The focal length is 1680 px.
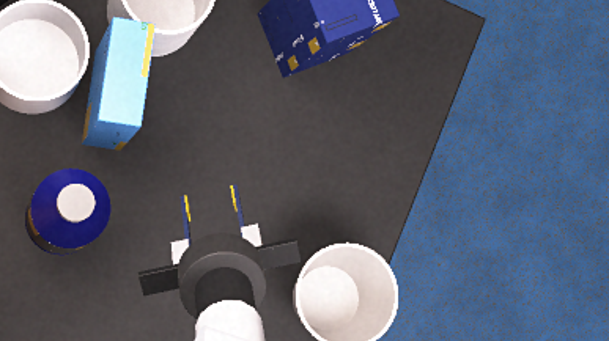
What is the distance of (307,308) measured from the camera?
154.5 centimetres

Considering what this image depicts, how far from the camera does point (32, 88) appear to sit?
4.963 feet

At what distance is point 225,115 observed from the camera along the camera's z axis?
1551 millimetres

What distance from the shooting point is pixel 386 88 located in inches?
62.45

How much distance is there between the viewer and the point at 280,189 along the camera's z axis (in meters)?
1.55

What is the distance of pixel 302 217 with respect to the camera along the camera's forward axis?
1.56 metres
